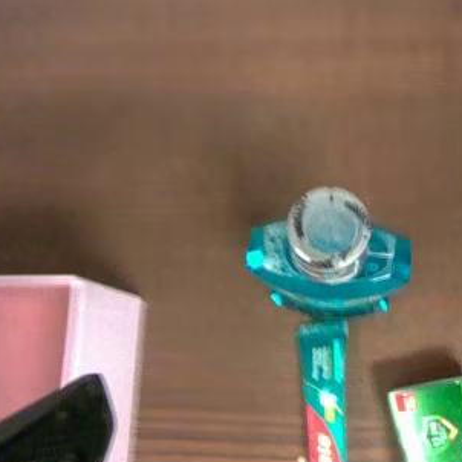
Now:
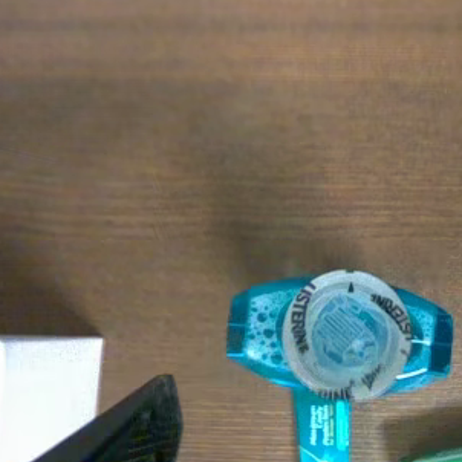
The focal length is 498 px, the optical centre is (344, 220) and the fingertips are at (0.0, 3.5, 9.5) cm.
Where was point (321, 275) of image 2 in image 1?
[311, 190]
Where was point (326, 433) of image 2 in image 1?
[325, 368]
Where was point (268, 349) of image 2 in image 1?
[277, 261]
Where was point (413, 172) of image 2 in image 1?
[395, 162]
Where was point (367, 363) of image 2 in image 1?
[342, 244]
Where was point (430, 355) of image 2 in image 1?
[393, 265]
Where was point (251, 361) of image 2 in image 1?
[265, 271]
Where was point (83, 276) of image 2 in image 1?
[124, 246]
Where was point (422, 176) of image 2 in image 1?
[403, 165]
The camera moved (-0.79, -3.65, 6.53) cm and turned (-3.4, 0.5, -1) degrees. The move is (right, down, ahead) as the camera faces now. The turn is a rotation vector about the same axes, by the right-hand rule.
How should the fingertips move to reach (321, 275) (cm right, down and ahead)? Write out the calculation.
Match in image 1: (311, 190)
Lens distortion: small
Corrected for the turn = (311, 190) rotated by (3.4, -0.5, 1) degrees = (307, 160)
Parallax in y = 160 - 275 = -115 px
Pixels from centre = 160 - 220 = -60 px
Depth = (focal length * move down - pixels from centre * move ahead) / parallax = (498 * (-3.65) - (-60) * 6.53) / (-115) = (-1817.7 - (-391.8)) / (-115) = -1425.9 / (-115) = 12.4 cm
Right of the camera = (x - centre x) * depth / focal length = (321 - 344) * 12.4 / 498 = -0.6 cm
Down from the camera = (y - centre y) * depth / focal length = (275 - 220) * 12.4 / 498 = 1.4 cm
From the fingertips = (right, down, depth) - fingertips = (-0.6, 1.4, 12.4) - (0.0, 3.5, 9.5) = (-0.6, -2.1, 2.9) cm
Would closing now pinch that exact spot? no
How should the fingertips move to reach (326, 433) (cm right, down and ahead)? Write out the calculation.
Match in image 1: (325, 368)
Lens distortion: small
Corrected for the turn = (325, 368) rotated by (3.4, -0.5, 1) degrees = (319, 336)
Parallax in y = 336 - 433 = -97 px
Pixels from centre = 336 - 220 = 116 px
Depth = (focal length * move down - pixels from centre * move ahead) / parallax = (498 * (-3.65) - 116 * 6.53) / (-97) = (-1817.7 - 757.48) / (-97) = -2575.18 / (-97) = 26.5 cm
Right of the camera = (x - centre x) * depth / focal length = (326 - 344) * 26.5 / 498 = -1.0 cm
Down from the camera = (y - centre y) * depth / focal length = (433 - 220) * 26.5 / 498 = 11.3 cm
From the fingertips = (right, down, depth) - fingertips = (-1.0, 11.3, 26.5) - (0.0, 3.5, 9.5) = (-1.0, 7.8, 17.0) cm
Would closing now pinch that exact spot? no
